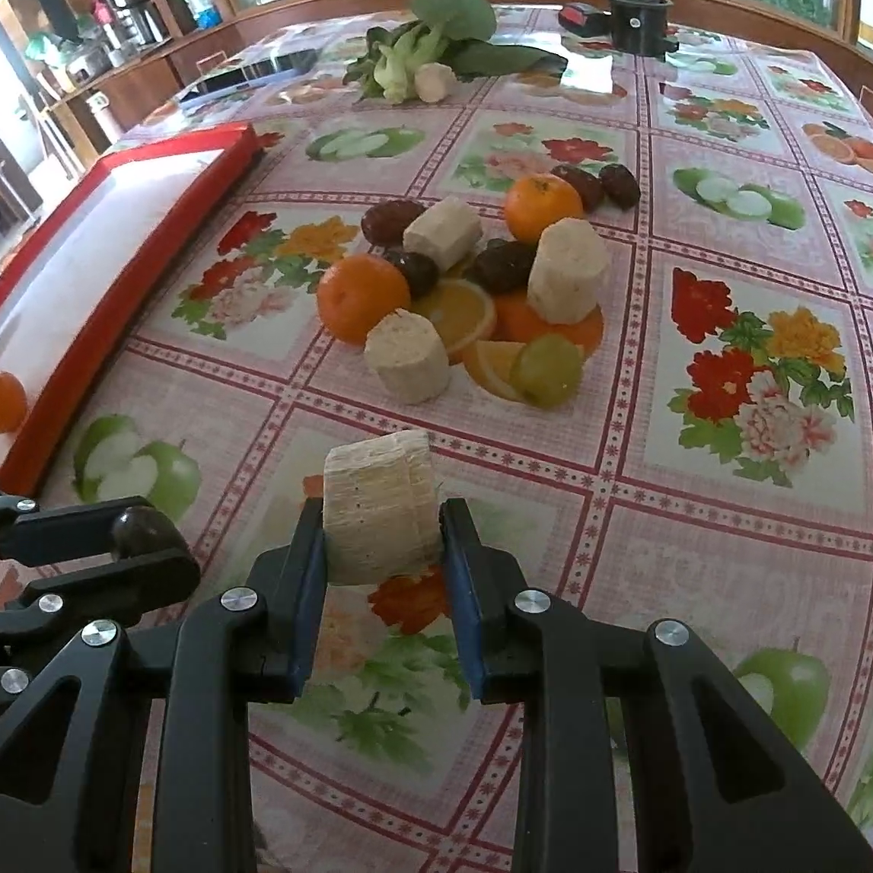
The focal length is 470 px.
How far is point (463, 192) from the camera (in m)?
0.228
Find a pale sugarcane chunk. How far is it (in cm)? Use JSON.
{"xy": [380, 505], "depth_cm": 10.5}
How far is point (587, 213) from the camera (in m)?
0.201
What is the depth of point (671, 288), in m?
0.168
